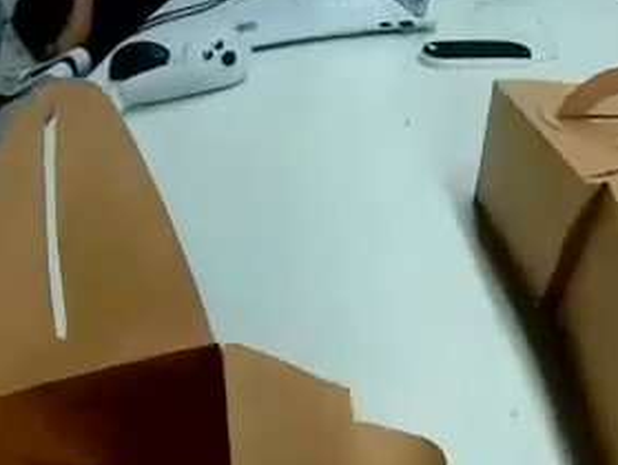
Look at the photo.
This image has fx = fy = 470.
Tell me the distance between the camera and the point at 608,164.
15.6 centimetres
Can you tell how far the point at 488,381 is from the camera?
18.1 centimetres
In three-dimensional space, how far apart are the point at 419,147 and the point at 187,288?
24.2 centimetres
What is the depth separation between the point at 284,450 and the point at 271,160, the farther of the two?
21.3 centimetres
